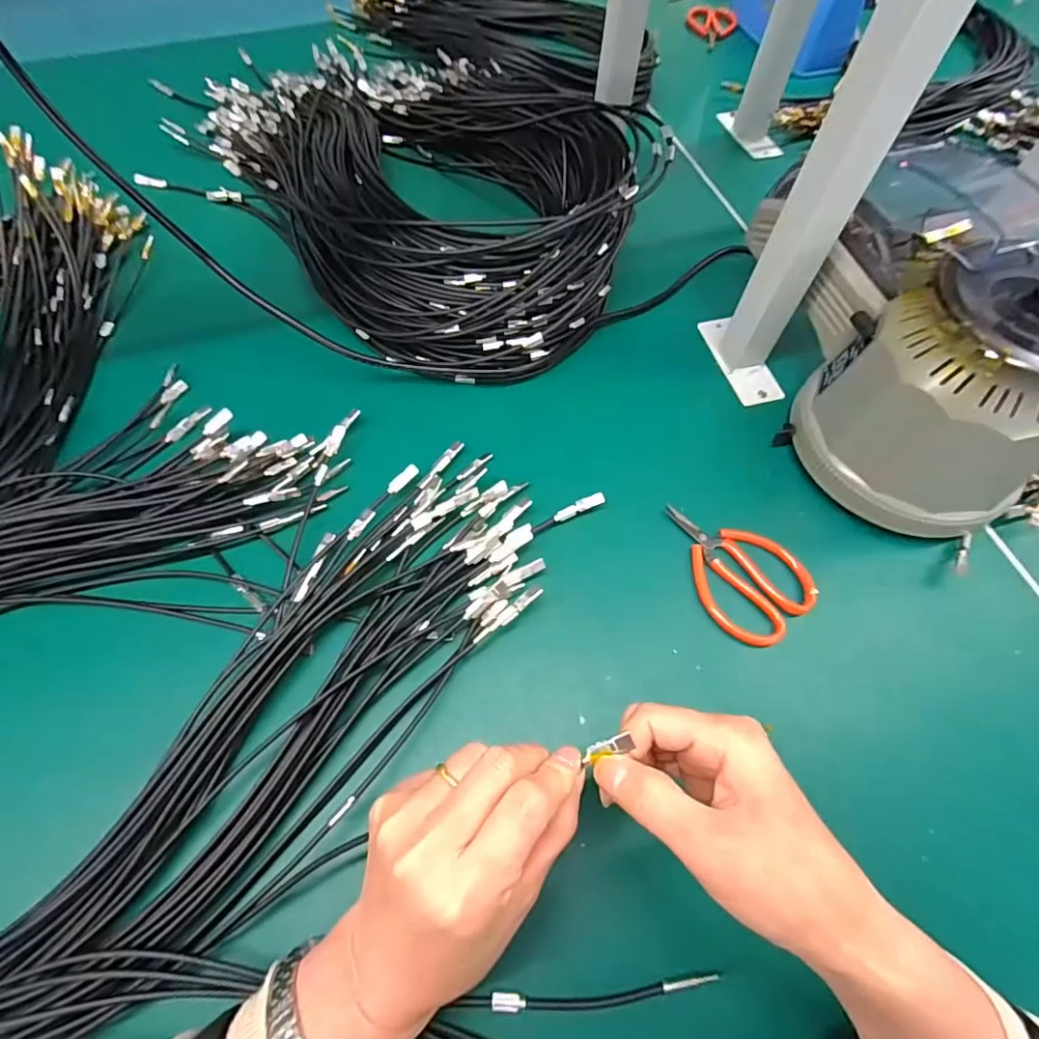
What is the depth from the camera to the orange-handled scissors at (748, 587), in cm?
38.2
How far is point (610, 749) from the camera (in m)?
0.234
